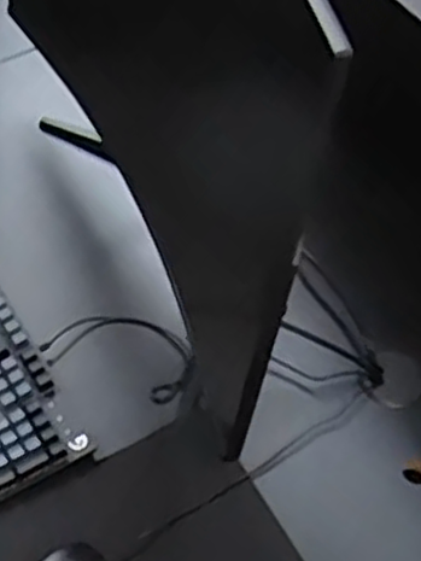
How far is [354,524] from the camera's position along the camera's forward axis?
35.82 inches

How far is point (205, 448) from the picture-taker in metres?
0.850

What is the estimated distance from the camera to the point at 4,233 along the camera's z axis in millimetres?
1151

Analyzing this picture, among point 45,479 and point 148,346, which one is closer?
point 45,479

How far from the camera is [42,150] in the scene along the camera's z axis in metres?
1.154

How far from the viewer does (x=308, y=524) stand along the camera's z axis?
92.3 centimetres

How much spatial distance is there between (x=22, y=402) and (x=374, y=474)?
1.232 feet

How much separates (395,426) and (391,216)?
0.218m

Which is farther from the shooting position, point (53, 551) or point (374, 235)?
point (374, 235)

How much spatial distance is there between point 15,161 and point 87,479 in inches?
19.63

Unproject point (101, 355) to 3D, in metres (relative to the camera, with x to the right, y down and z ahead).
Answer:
(-0.125, 0.087, 0.991)

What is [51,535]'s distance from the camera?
2.689ft

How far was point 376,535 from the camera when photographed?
2.957 feet

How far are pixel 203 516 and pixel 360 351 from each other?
270 mm

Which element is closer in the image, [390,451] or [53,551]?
[53,551]

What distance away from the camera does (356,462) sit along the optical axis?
910 millimetres

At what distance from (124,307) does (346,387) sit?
28.1 centimetres

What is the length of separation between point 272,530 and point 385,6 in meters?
0.504

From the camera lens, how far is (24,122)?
1.162m

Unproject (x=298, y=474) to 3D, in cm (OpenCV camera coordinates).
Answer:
(9.4, 20.9, 92.3)

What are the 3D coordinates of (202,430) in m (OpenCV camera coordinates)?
(-0.008, 0.149, 0.850)
